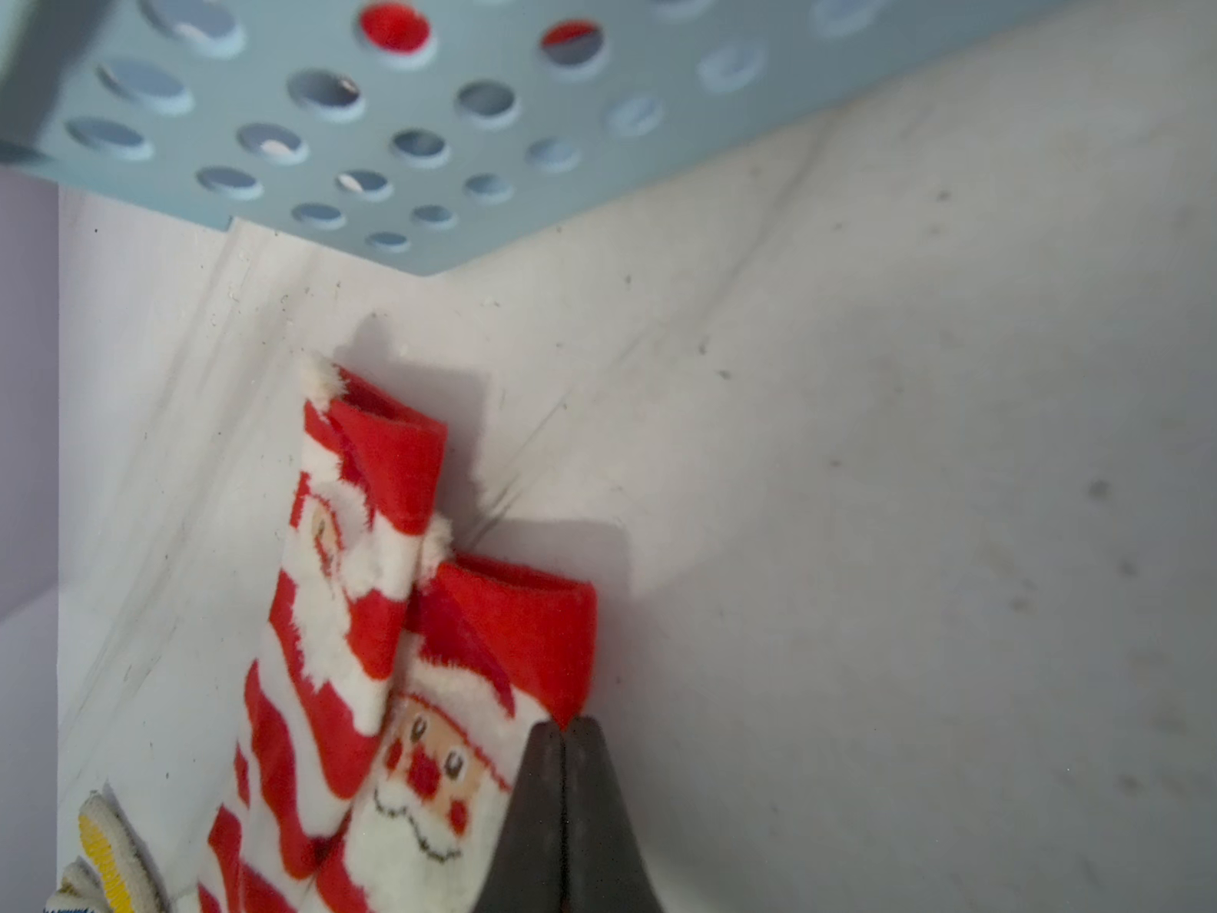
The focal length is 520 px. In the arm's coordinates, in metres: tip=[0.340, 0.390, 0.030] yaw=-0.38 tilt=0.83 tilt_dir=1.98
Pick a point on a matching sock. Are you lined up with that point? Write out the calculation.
Matching sock: at (420, 648)
Going straight down, the gripper lands at: (600, 725)
Offset right in the image: about -0.041 m
Offset up in the image: about 0.009 m
Image right, in the arm's axes = (cos(yaw), sin(yaw)) = (cos(-0.38), sin(-0.38)) = (0.929, -0.371)
Image up, in the arm's axes = (-sin(yaw), cos(yaw)) = (0.371, 0.929)
Move = offset right * image right + offset up * image up = -0.041 * (0.929, -0.371) + 0.009 * (0.371, 0.929) = (-0.035, 0.024) m
New position = tip + move = (0.340, 0.390) + (-0.035, 0.024) = (0.305, 0.414) m
Length of the move = sqrt((-0.035)^2 + 0.024^2) = 0.042 m
Lined up (within 0.02 m)? 0.042 >= 0.02, so no
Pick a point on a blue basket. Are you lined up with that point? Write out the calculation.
Blue basket: at (399, 132)
Going straight down, the gripper lands at: (600, 725)
Offset right in the image: about -0.010 m
Offset up in the image: about 0.097 m
Image right, in the arm's axes = (cos(yaw), sin(yaw)) = (cos(-0.38), sin(-0.38)) = (0.929, -0.371)
Image up, in the arm's axes = (-sin(yaw), cos(yaw)) = (0.371, 0.929)
Move = offset right * image right + offset up * image up = -0.010 * (0.929, -0.371) + 0.097 * (0.371, 0.929) = (0.027, 0.094) m
New position = tip + move = (0.340, 0.390) + (0.027, 0.094) = (0.367, 0.484) m
Length of the move = sqrt(0.027^2 + 0.094^2) = 0.098 m
Lined up (within 0.02 m)? 0.098 >= 0.02, so no
